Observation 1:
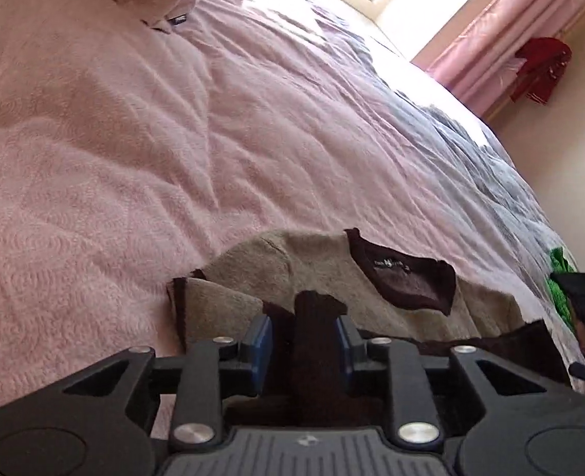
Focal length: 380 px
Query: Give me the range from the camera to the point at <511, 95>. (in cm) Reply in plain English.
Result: Looks like 181.1 cm.
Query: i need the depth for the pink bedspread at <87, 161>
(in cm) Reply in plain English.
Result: Looks like 23.9 cm.
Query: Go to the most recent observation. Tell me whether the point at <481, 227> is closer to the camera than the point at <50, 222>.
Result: no
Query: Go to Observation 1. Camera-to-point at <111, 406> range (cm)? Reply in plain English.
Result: Its depth is about 6.5 cm.
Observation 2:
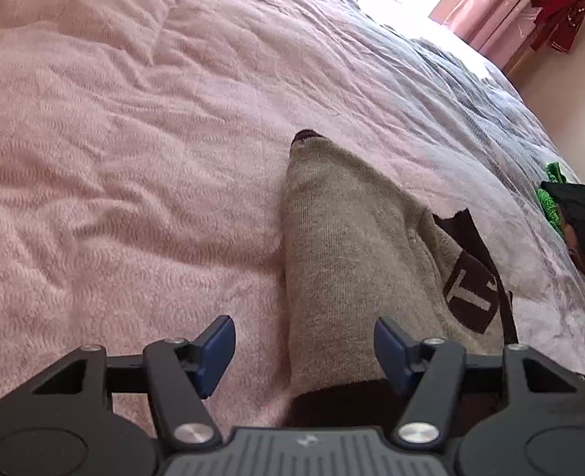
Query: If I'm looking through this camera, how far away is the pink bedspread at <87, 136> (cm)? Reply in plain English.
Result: It's 26.7 cm away.
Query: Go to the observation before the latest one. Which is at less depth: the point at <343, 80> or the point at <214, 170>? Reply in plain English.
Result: Going with the point at <214, 170>.
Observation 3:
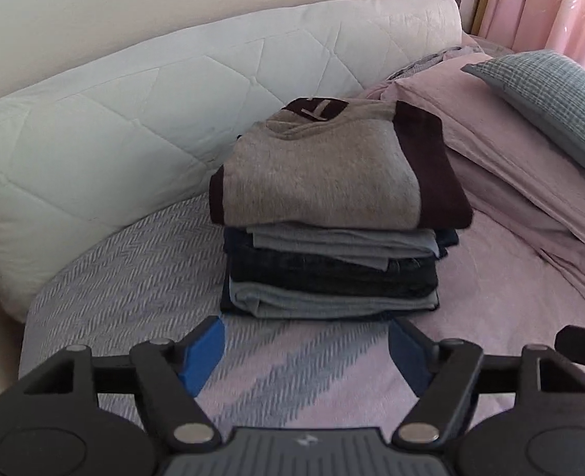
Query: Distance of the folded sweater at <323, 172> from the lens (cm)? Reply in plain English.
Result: Approximately 40.8 cm.
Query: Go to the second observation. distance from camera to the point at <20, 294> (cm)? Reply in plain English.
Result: The camera is 16.8 cm from the point at <20, 294>.
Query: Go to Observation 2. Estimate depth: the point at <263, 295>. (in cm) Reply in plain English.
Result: Estimated at 25.3 cm.
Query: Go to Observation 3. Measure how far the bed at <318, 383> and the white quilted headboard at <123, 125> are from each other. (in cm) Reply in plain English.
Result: Around 44.2 cm.
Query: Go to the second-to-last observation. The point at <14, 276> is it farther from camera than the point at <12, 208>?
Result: no
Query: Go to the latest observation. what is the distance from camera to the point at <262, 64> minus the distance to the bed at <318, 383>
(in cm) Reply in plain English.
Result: It's 17.4 cm deeper.
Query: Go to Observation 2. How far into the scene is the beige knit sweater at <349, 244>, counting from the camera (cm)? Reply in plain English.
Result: It's roughly 23.4 cm from the lens.
